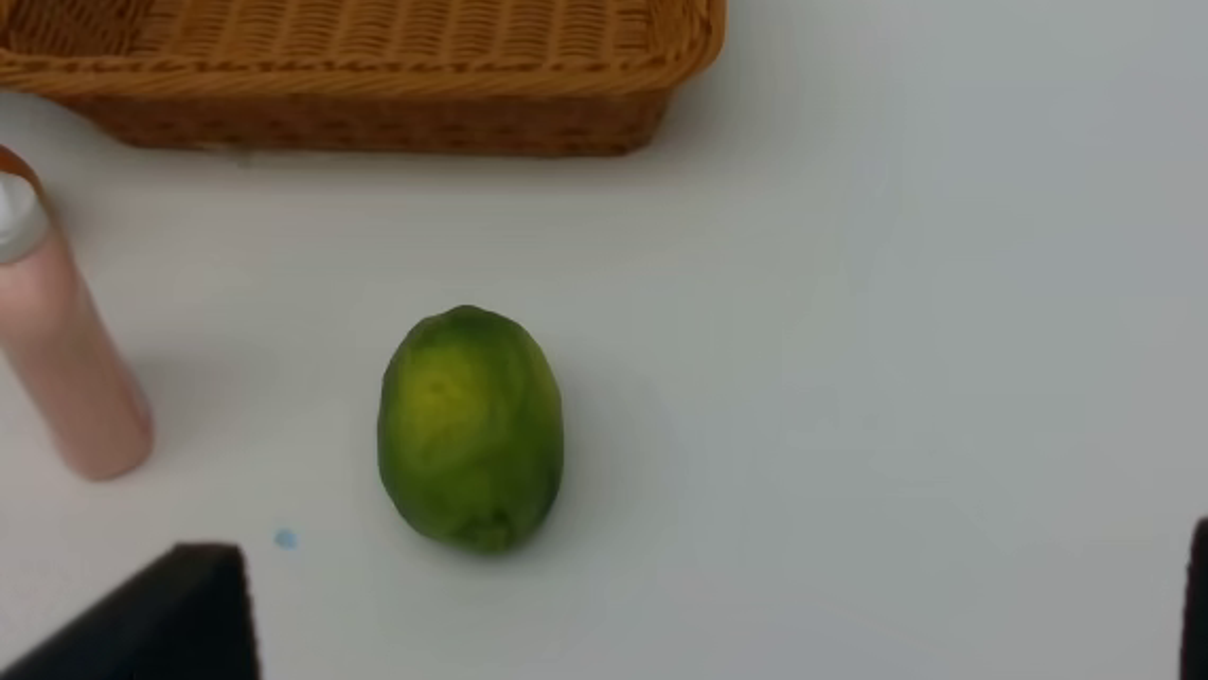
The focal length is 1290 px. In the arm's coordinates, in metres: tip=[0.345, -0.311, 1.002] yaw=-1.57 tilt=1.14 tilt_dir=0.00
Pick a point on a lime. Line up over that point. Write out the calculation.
Lime: at (471, 424)
Going straight down, the gripper lands: below the picture
Offset right in the picture ~ -0.057 m
Offset up in the picture ~ 0.168 m
Picture right, in the arm's axes = (cos(yaw), sin(yaw)) = (cos(-1.57), sin(-1.57)) = (0.001, -1.000)
Picture up, in the arm's axes = (-sin(yaw), cos(yaw)) = (1.000, 0.001)
Move = offset right * picture right + offset up * picture up = -0.057 * (0.001, -1.000) + 0.168 * (1.000, 0.001) = (0.168, 0.057) m
Goal = tip + move = (0.345, -0.311) + (0.168, 0.057) = (0.513, -0.254) m
Length of the move = sqrt(0.168**2 + 0.057**2) = 0.177 m
Already lined up (within 0.02 m)? 0.177 >= 0.02, so no
